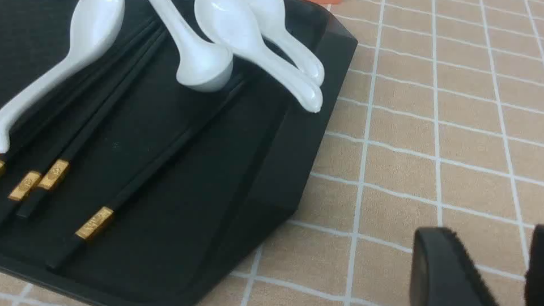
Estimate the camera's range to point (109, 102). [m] It's 0.334 metres away.
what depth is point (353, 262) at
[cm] Depth: 27.1 centimetres.
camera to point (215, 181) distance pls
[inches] 11.8 inches.
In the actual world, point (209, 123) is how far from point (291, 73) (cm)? Best guess: 6.4 centimetres.
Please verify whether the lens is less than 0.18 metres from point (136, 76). no
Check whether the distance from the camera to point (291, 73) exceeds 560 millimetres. no
